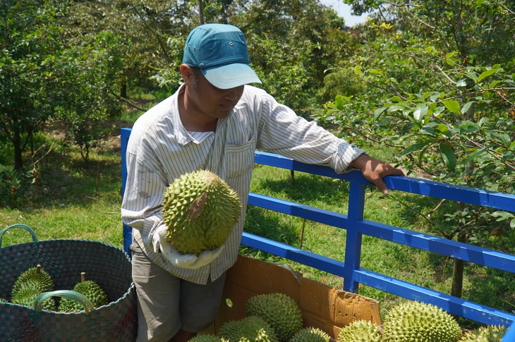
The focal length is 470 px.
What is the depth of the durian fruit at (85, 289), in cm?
228.7
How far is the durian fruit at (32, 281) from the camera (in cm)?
229.7
